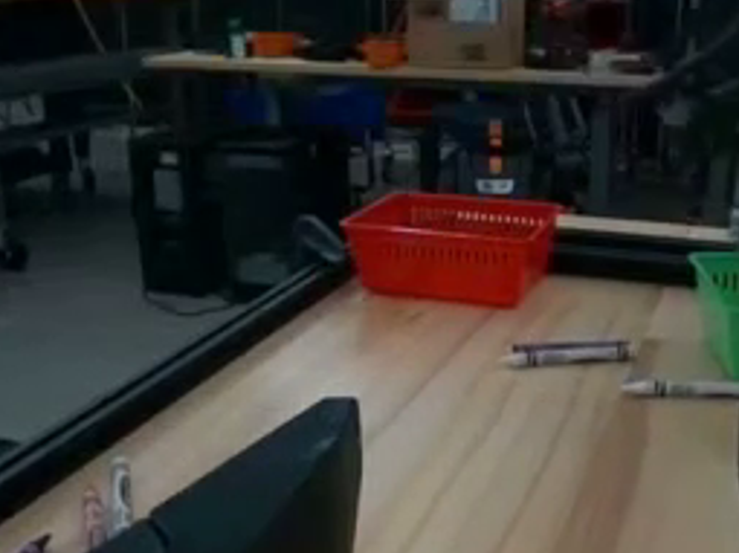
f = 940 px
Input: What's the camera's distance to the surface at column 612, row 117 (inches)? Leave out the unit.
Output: 102.6
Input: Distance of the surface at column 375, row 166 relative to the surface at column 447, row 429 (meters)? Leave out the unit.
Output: 2.665
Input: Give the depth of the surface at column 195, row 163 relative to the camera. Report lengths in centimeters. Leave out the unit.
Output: 297.9
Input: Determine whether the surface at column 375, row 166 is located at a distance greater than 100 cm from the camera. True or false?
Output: true
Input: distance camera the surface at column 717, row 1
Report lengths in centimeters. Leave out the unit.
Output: 48.4
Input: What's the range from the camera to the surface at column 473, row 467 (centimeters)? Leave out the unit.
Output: 49.5
